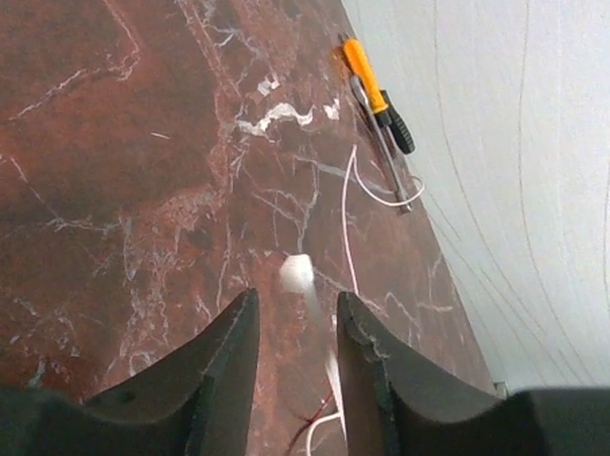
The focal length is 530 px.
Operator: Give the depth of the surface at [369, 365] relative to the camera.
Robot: 9.0 cm.
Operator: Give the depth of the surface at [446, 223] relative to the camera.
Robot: 66.7 cm.
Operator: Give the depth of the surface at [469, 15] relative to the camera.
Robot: 59.1 cm.
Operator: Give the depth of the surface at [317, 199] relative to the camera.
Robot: 31.5 cm.
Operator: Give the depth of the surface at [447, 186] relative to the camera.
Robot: 65.3 cm.
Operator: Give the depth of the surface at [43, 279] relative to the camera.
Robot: 12.9 cm.
